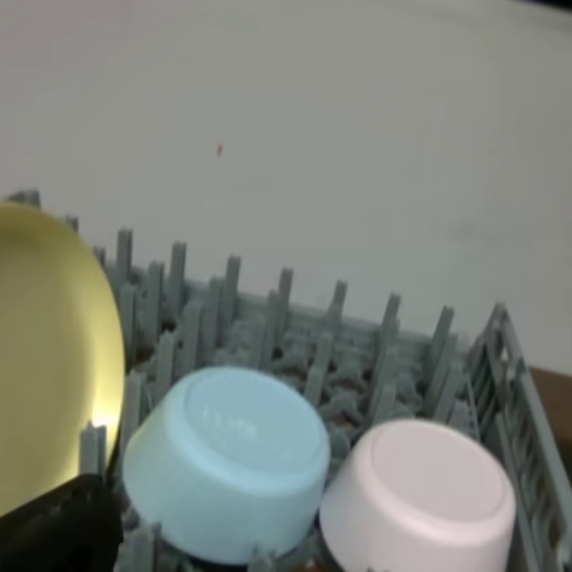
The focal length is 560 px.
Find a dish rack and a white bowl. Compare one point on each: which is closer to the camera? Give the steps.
Dish rack: pixel (476, 399), depth ≈ 54.7 cm
White bowl: pixel (419, 502), depth ≈ 29.4 cm
Comparison: 29.4 < 54.7
Closer: white bowl
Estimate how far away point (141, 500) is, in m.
0.284
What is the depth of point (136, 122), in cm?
59.2
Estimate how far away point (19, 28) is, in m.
0.563
